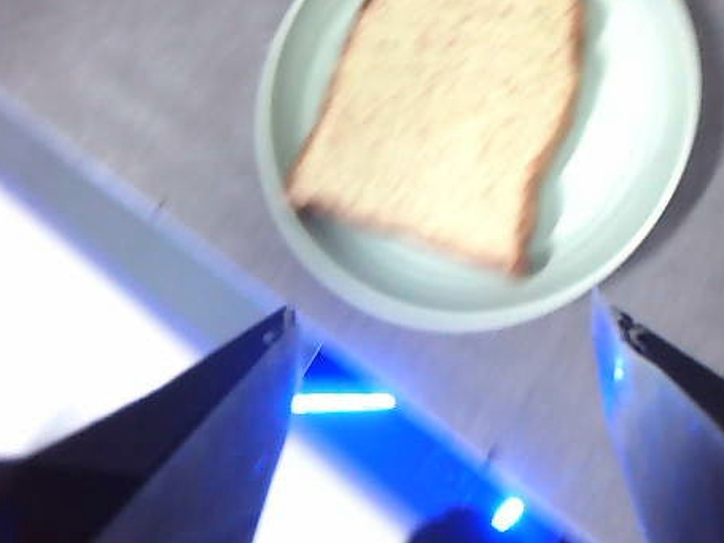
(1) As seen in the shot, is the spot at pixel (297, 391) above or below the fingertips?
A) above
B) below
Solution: B
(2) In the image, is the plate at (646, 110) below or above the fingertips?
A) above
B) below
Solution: A
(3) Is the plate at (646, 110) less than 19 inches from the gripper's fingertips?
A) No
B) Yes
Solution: B
